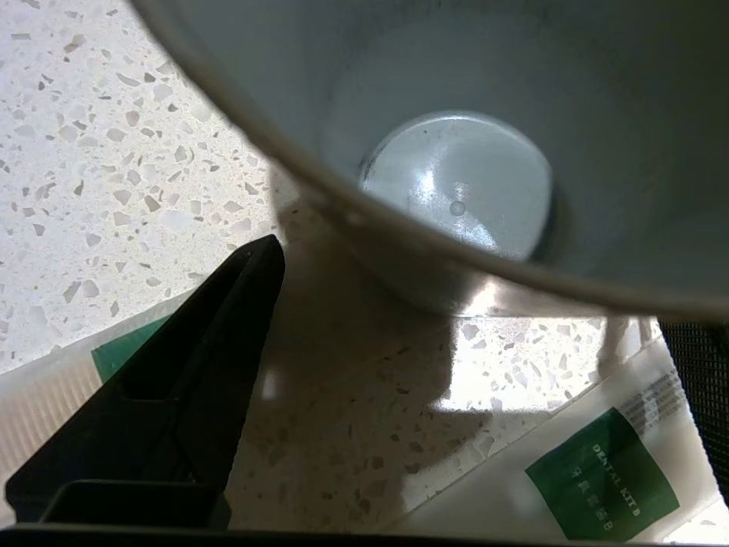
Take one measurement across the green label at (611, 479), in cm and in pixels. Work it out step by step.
Actual size ≈ 2.8 cm
Edges: (554, 518), (650, 454)
Size in the image = √((650 - 554)² + (518 - 454)²) = 115 px
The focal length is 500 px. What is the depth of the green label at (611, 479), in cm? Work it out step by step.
Depth = focal length × actual size / size in the image = 500 × 2.8 / 115 = 12.2 cm
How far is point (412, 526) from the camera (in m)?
0.121
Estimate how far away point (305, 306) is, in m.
0.134
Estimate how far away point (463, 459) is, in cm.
12.9
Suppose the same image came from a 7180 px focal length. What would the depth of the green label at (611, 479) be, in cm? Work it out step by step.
Depth = focal length × actual size / size in the image = 7180 × 2.8 / 115 = 174.8 cm
